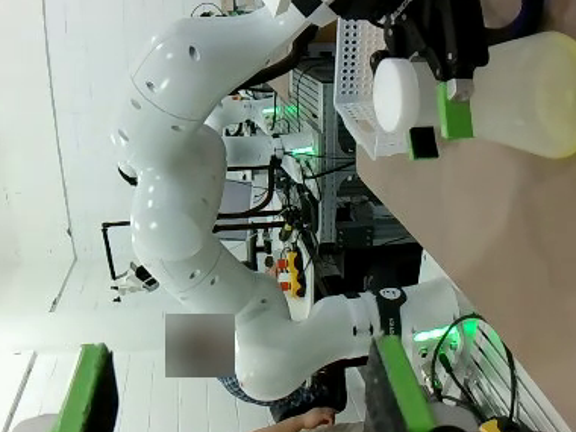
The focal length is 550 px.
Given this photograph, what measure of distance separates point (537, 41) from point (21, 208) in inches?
183.76

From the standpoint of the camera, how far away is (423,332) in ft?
2.920

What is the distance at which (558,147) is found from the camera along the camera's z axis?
0.427 metres

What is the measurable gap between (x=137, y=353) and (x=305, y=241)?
75.69 inches

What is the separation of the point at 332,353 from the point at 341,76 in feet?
1.450

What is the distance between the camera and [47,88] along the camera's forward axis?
4.084m

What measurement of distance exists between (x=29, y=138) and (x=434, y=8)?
14.633 ft

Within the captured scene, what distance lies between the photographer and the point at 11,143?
4.134 meters

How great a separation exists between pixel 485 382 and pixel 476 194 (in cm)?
39.2

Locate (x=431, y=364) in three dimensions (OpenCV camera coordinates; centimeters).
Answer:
(24.7, 24.9, 89.2)

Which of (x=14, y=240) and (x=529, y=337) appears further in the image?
(x=14, y=240)

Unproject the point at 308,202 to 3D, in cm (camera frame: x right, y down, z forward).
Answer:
(8.0, -5.3, 212.6)

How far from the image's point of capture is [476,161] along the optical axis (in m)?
0.588

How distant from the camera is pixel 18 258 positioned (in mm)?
4499

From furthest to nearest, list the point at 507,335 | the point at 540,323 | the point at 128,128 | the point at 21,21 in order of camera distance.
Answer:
the point at 21,21 → the point at 128,128 → the point at 507,335 → the point at 540,323

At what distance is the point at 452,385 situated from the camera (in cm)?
88.1

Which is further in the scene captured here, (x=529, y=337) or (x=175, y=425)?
(x=175, y=425)

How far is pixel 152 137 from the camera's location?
59.3cm

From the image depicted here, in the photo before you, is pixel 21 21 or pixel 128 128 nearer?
pixel 128 128

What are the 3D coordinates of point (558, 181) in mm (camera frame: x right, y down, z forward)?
(238, -30, 444)

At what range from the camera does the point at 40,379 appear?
3191 millimetres

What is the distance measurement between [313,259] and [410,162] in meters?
1.428

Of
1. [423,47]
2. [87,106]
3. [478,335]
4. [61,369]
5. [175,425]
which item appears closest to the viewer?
[423,47]
